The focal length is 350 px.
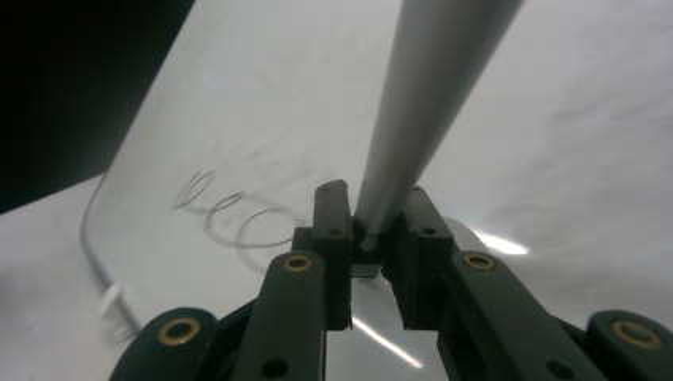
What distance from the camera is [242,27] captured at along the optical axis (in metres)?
0.240

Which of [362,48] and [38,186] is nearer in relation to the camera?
[362,48]

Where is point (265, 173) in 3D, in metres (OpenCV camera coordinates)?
(-0.035, -0.008, 0.175)

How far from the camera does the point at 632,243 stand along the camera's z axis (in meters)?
0.085

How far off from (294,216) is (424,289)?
0.289 feet

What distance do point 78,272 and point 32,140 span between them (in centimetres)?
21.5

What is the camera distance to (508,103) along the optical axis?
11.4 cm

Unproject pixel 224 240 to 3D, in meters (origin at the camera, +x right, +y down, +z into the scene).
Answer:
(-0.057, 0.026, 0.177)

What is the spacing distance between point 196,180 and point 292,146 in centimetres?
7.9

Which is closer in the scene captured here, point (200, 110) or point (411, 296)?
point (411, 296)

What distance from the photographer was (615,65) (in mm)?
99

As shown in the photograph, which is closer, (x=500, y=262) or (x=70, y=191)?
(x=500, y=262)

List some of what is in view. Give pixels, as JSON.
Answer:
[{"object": "slim grey marker", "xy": [429, 103]}]

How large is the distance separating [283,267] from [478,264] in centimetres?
4.0

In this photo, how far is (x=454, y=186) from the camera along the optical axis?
0.116 meters

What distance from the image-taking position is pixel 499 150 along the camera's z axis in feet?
0.365

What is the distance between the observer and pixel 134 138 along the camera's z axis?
289 millimetres

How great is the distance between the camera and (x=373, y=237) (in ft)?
0.306
